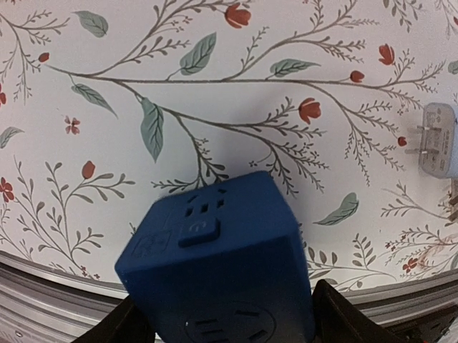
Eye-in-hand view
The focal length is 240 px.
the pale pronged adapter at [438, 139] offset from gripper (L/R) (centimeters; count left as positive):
-12
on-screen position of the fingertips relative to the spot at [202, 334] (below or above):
above
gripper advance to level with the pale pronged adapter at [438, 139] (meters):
0.04
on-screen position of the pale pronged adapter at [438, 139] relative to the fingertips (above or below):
above
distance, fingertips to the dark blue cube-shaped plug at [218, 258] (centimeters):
4
